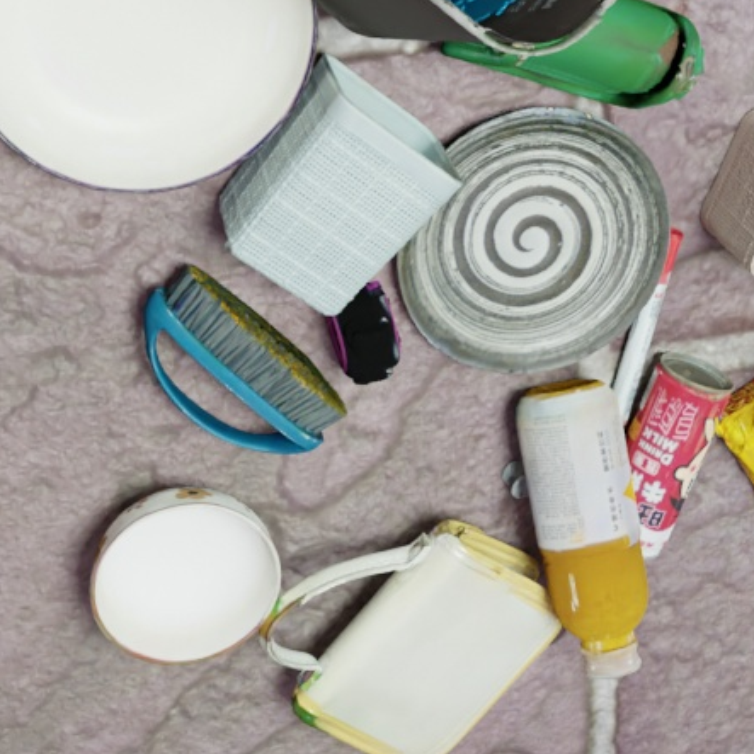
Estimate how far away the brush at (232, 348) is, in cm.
93.3
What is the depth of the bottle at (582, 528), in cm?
100.9
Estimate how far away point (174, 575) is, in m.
0.94
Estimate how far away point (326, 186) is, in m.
0.85
